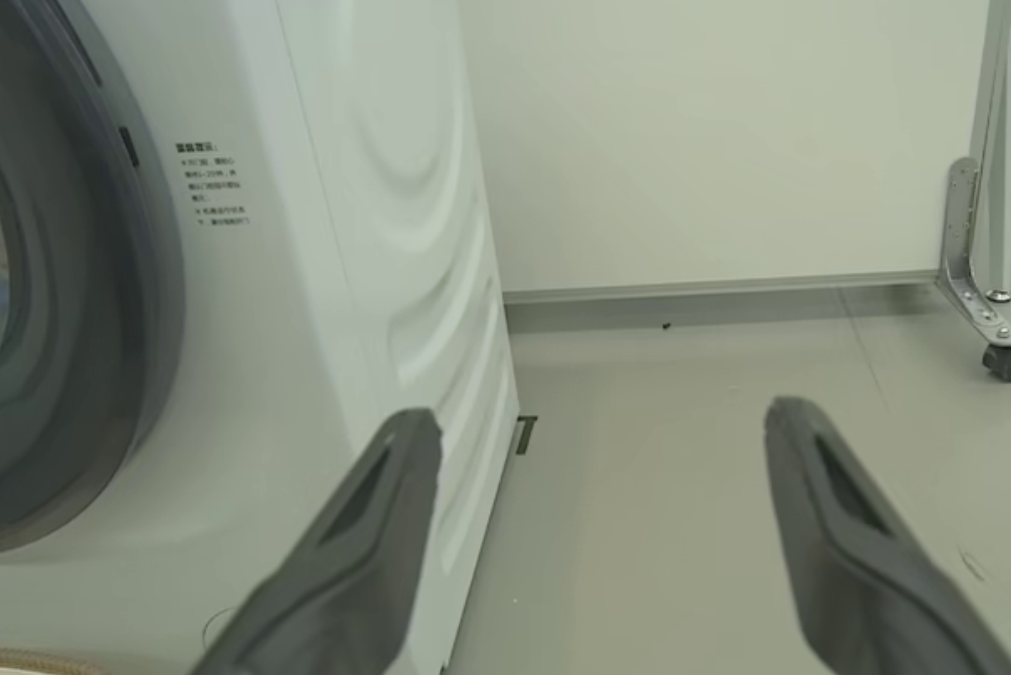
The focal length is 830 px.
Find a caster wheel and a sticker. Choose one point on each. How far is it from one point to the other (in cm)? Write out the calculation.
Caster wheel: at (1006, 362), depth ≈ 100.3 cm
Sticker: at (211, 170), depth ≈ 42.3 cm
Difference across the image ≈ 70.1 cm
Depth difference = 100.3 - 42.3 = 58.0 cm
Distance = √(difference across the image² + depth difference²) = √(70.1² + 58.0²) = 91.0 cm
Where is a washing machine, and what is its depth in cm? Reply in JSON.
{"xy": [17, 258], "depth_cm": 44.3}
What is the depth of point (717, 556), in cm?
78.2
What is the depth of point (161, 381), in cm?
45.8
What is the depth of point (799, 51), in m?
1.012
